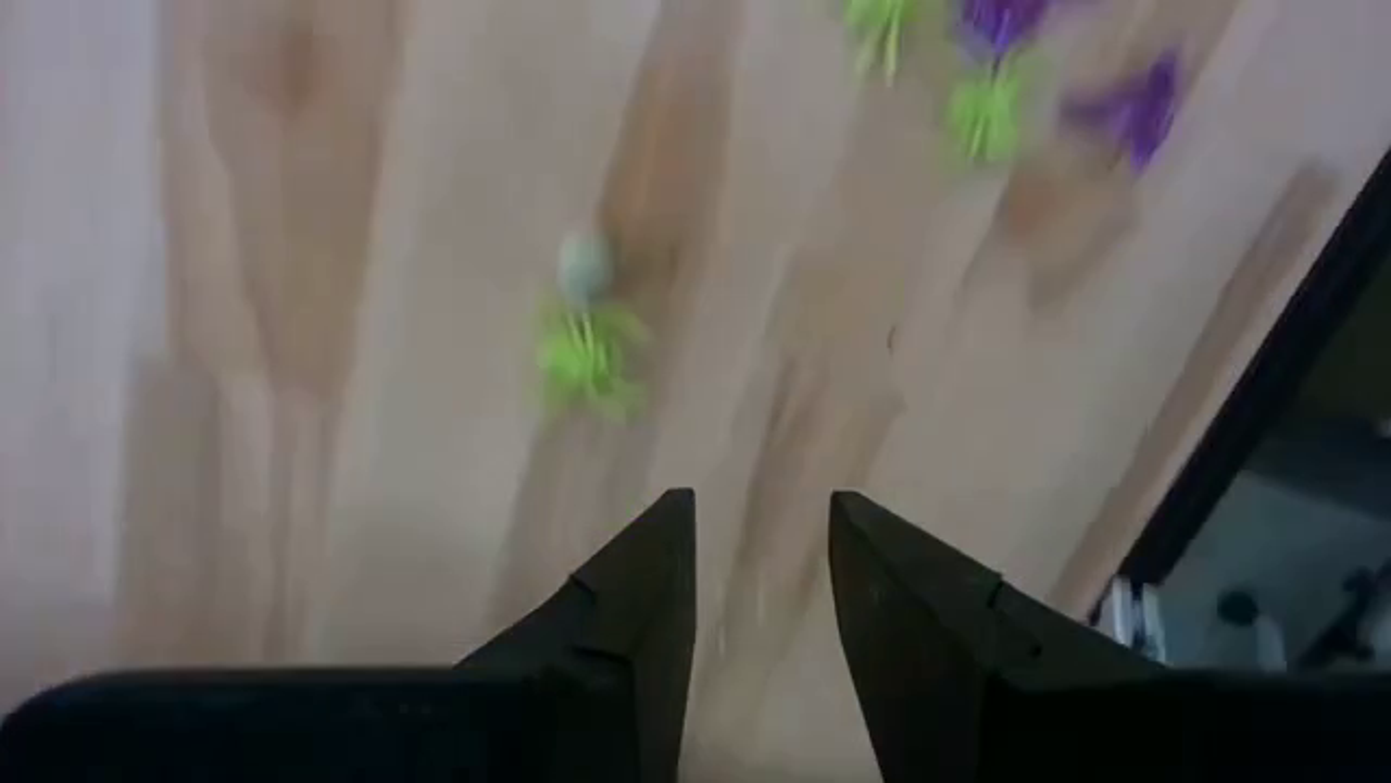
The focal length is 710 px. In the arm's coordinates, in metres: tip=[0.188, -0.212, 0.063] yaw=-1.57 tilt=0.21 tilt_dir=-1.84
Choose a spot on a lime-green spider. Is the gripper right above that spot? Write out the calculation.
Lime-green spider: pixel (581, 349)
Spot straight below the gripper: (687, 368)
Offset right in the image ≈ -0.025 m
Offset up in the image ≈ 0.007 m
Image right, in the arm's axes = (cos(yaw), sin(yaw)) = (cos(-1.57), sin(-1.57)) = (0.001, -1.000)
Image up, in the arm's axes = (-sin(yaw), cos(yaw)) = (1.000, 0.001)
Move = offset right × image right + offset up × image up = -0.025 × (0.001, -1.000) + 0.007 × (1.000, 0.001) = (0.007, 0.025) m
Goal = tip + move = (0.188, -0.212) + (0.007, 0.025) = (0.195, -0.187) m
Length of the move = √(0.007² + 0.025²) = 0.026 m
Lined up (within 0.02 m)? 0.026 ≥ 0.02, so no
